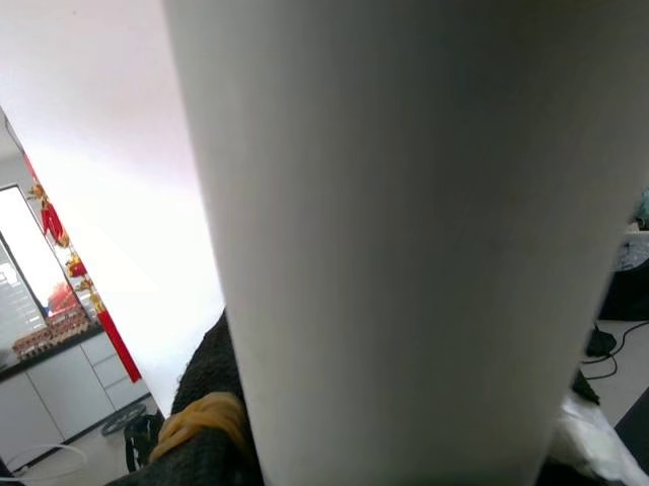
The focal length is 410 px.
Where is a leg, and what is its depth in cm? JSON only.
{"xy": [406, 244], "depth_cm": 4.9}
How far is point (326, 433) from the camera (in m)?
0.062
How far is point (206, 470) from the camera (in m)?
0.063
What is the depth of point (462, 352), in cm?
5.3
